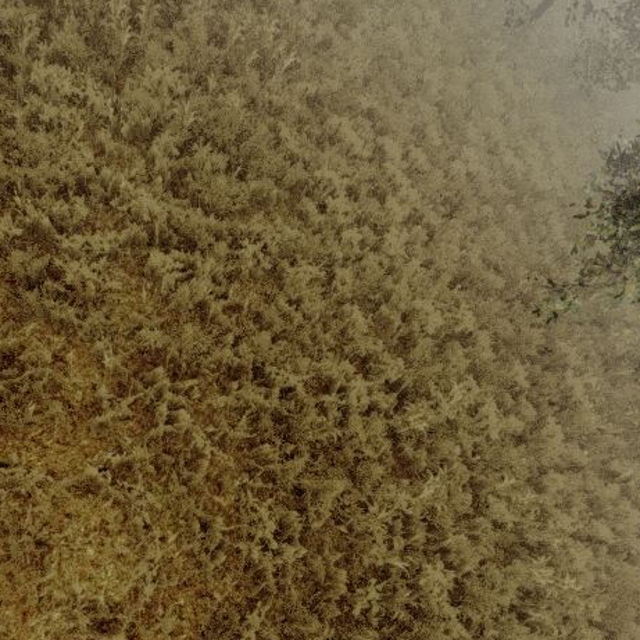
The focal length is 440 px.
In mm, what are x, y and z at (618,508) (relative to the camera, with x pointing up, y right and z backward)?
(-3291, 5176, -7382)

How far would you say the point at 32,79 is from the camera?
18.8ft

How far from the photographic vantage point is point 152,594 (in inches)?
161

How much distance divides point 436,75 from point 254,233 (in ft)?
25.2

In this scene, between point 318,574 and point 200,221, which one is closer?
point 318,574

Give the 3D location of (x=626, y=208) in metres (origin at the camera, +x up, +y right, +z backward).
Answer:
(1.50, 4.23, -6.23)

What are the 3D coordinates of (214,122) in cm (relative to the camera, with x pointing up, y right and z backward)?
(289, -156, -691)

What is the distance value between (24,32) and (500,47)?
13826mm

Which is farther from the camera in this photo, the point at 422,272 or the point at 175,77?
the point at 422,272

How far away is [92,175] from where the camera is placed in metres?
5.75

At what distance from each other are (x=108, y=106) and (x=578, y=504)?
9.29 metres

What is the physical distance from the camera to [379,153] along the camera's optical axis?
29.7 ft

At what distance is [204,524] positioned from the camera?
4.61 m

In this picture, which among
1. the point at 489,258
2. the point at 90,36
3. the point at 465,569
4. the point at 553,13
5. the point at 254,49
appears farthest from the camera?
the point at 553,13

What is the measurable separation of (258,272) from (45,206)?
260cm

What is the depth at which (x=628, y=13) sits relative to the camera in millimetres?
14455

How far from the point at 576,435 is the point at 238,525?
634 centimetres

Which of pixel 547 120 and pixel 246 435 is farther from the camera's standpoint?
pixel 547 120

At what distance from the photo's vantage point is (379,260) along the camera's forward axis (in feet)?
24.9

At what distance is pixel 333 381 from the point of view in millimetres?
5691

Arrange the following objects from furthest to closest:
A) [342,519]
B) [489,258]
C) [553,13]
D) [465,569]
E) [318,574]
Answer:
[553,13] → [489,258] → [465,569] → [342,519] → [318,574]

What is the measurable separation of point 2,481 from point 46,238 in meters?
2.78

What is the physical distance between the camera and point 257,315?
6.20 m
